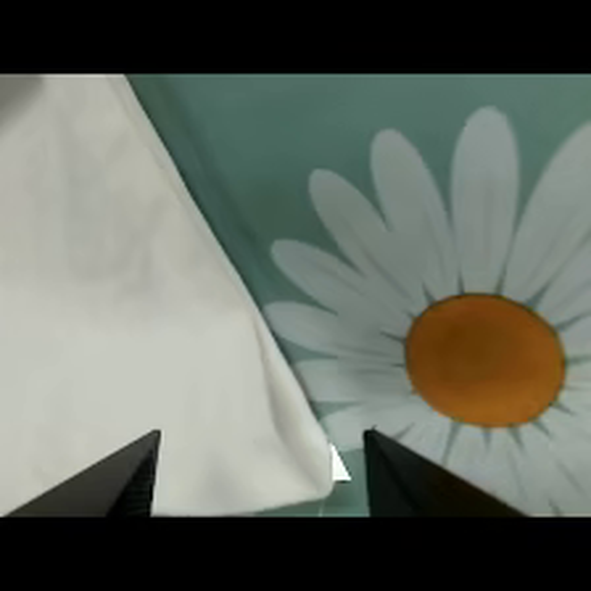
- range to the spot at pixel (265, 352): 17.9 cm
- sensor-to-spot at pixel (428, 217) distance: 14.3 cm
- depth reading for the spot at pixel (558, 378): 14.6 cm
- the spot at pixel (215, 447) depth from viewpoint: 20.9 cm
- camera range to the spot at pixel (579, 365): 14.3 cm
